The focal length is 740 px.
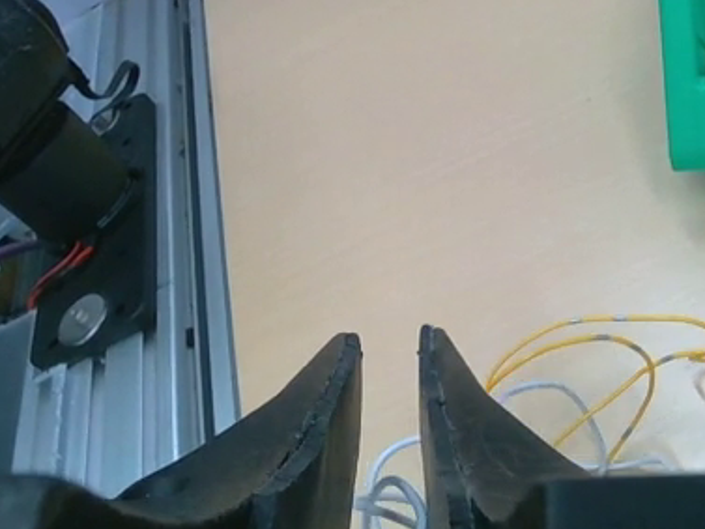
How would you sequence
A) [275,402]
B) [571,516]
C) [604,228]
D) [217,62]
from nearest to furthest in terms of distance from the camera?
[571,516] < [275,402] < [604,228] < [217,62]

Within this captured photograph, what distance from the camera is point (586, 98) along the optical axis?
1.053 feet

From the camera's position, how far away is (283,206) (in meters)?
0.376

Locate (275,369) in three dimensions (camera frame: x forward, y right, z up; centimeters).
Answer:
(31.4, -3.2, -4.4)

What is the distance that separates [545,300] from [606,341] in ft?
0.099

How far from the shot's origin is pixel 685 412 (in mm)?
224

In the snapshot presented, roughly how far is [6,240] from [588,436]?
0.384 m

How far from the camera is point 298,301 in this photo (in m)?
0.331

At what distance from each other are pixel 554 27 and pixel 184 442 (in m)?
0.260

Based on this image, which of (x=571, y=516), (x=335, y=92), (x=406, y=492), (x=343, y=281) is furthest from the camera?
(x=335, y=92)

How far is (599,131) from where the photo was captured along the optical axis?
1.005 feet

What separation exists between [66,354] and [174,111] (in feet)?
0.576

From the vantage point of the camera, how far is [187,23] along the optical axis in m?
0.565

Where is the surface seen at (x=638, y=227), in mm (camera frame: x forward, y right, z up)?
(270, 108, 14)

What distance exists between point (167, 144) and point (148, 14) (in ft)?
0.627

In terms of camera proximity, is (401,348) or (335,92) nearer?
(401,348)

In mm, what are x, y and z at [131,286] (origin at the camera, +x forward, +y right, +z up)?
(380, -110, -11)

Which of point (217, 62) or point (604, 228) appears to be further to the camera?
point (217, 62)

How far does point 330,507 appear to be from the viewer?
9.1cm

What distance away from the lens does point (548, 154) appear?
313 millimetres

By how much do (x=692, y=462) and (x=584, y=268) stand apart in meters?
0.083

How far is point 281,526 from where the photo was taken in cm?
6.2
